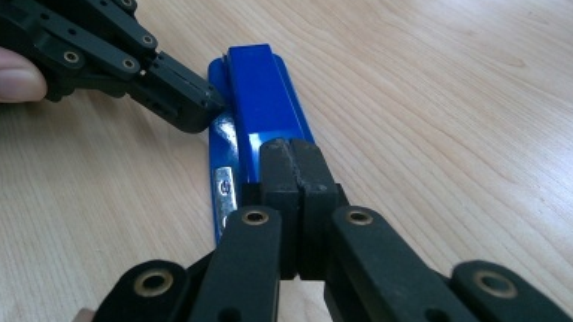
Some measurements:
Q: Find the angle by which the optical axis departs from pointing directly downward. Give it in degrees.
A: About 33 degrees.
